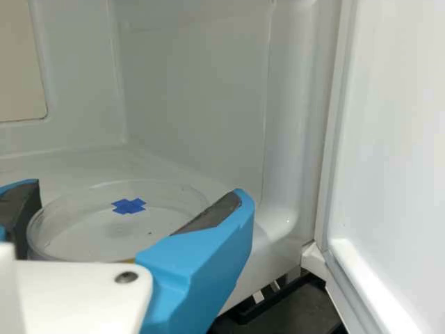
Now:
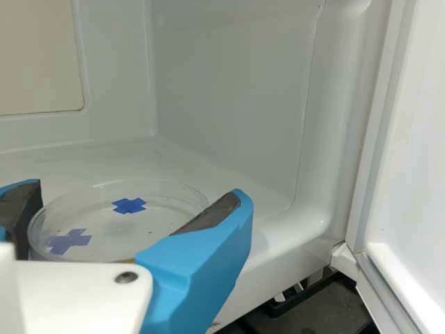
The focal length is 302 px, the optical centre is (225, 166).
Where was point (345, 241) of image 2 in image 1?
[314, 240]
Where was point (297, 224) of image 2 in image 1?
[264, 225]
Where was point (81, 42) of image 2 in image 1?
[42, 47]
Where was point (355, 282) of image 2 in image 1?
[325, 282]
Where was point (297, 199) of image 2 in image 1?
[265, 199]
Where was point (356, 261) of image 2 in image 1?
[324, 260]
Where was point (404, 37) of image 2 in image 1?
[352, 28]
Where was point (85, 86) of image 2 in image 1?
[49, 93]
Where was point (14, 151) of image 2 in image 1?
out of view
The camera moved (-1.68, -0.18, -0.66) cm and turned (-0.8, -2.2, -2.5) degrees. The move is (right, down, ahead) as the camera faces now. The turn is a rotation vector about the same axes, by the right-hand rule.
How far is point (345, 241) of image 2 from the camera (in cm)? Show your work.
Match in image 1: (314, 240)
Lens distortion: small
With the camera's turn undone = (314, 240) rotated by (0.8, 2.2, 2.5) degrees = (323, 240)
Disparity in x = 323 - 345 = -22 px
Pixels from centre = 323 - 225 = 98 px
Depth = (focal length * move right - pixels from centre * move ahead) / disparity = (302 * (-1.68) - 98 * (-0.66)) / (-22) = (-507.36 - (-64.68)) / (-22) = -442.68 / (-22) = 20.1 cm
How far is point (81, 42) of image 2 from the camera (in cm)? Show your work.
Match in image 1: (42, 47)
Lens distortion: small
With the camera's turn undone = (42, 47) rotated by (0.8, 2.2, 2.5) degrees = (62, 37)
Disparity in x = 62 - 81 = -19 px
Pixels from centre = 62 - 225 = -163 px
Depth = (focal length * move right - pixels from centre * move ahead) / disparity = (302 * (-1.68) - (-163) * (-0.66)) / (-19) = (-507.36 - 107.58) / (-19) = -614.94 / (-19) = 32.4 cm
